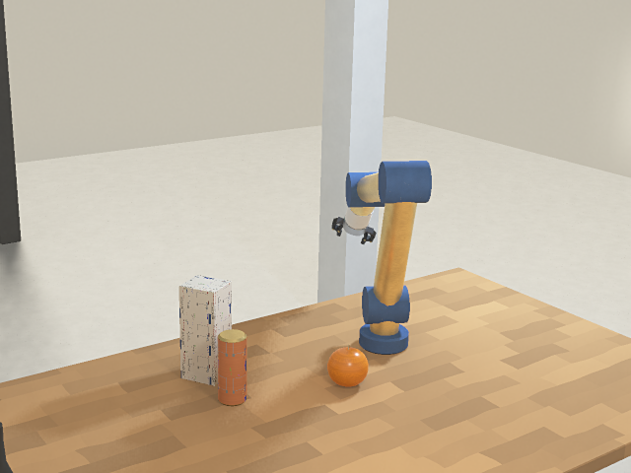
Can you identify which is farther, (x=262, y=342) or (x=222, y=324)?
(x=262, y=342)

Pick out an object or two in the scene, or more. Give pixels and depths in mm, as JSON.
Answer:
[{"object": "box", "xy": [203, 326], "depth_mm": 1823}]

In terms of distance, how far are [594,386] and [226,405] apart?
28.20 inches

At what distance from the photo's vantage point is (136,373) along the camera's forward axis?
189.4 cm

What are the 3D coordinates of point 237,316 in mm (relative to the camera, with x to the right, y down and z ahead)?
(-315, 322, 3883)

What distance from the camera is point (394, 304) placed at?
6.511ft

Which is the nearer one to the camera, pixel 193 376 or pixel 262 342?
pixel 193 376

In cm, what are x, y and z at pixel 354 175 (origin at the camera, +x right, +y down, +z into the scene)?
(8.8, -13.7, 218.2)

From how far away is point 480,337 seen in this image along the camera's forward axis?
2.100 m

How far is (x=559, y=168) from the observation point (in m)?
6.402

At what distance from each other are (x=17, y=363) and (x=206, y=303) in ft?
6.138

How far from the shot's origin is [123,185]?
18.776 ft

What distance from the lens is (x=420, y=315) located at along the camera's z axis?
2.208 metres

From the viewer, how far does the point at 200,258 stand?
4534 millimetres

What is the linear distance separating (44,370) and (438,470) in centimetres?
214.1

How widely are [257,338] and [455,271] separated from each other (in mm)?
660

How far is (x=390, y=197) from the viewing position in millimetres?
1798

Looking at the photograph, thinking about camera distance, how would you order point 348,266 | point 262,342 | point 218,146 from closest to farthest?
point 262,342
point 348,266
point 218,146
